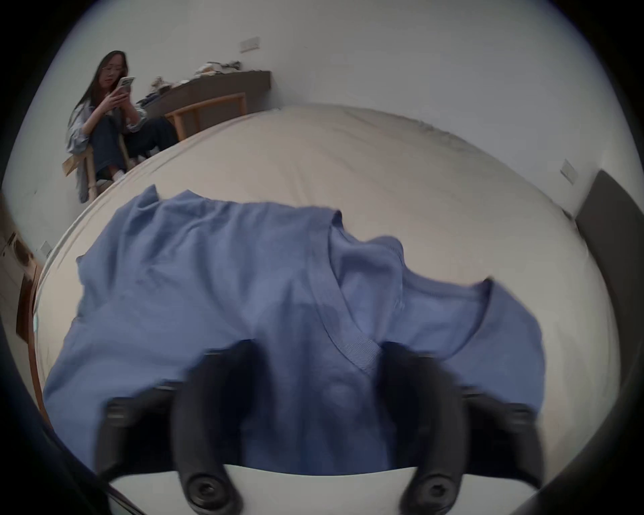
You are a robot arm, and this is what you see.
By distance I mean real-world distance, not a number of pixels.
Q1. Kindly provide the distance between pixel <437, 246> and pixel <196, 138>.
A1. 74.6 centimeters

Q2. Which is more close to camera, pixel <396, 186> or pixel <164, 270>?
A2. pixel <164, 270>

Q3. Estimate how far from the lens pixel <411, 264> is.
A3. 16.8 centimeters

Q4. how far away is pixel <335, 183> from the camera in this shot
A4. 25.5 centimeters

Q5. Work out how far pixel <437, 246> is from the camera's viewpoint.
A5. 18.6 centimeters

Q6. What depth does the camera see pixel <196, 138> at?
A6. 47.7 centimeters

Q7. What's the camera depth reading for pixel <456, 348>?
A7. 12.7 centimeters

